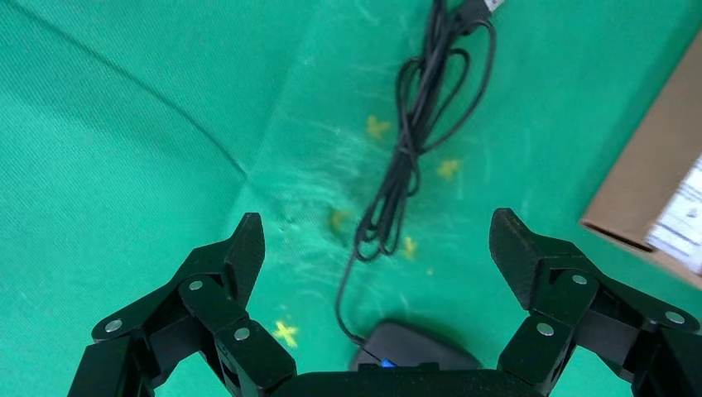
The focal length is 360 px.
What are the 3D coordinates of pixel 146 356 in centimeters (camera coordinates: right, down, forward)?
(-5.1, 3.8, 8.7)

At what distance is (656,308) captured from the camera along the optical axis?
0.091 m

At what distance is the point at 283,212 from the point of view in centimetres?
21.6

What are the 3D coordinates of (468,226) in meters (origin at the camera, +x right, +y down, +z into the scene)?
(0.080, 0.017, 0.252)

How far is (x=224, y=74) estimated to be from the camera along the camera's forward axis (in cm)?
18.5

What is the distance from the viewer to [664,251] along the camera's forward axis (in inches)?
11.88

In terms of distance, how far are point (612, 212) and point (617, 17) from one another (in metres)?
0.129

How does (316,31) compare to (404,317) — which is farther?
(404,317)

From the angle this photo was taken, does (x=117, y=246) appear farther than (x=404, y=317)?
No

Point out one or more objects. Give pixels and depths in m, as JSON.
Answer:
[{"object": "small black oval mouse", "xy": [413, 351], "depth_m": 0.257}]

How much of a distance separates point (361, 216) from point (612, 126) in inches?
7.63

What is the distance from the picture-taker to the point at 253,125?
0.196 metres

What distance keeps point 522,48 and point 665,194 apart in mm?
129

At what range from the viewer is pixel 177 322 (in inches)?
3.70

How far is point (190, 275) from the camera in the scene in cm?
10.4

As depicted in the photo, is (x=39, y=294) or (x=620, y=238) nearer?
(x=39, y=294)

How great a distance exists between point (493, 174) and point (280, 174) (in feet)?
0.466

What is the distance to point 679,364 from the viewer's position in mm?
76
